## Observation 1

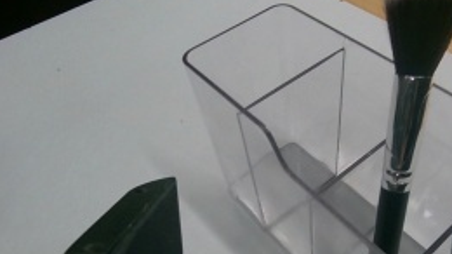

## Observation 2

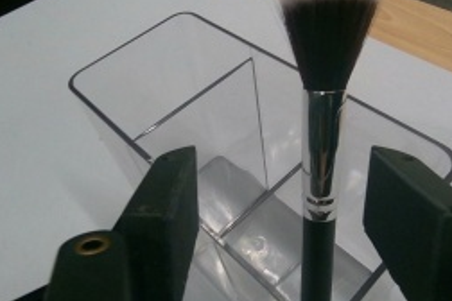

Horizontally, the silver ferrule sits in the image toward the right.
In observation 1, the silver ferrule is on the right.
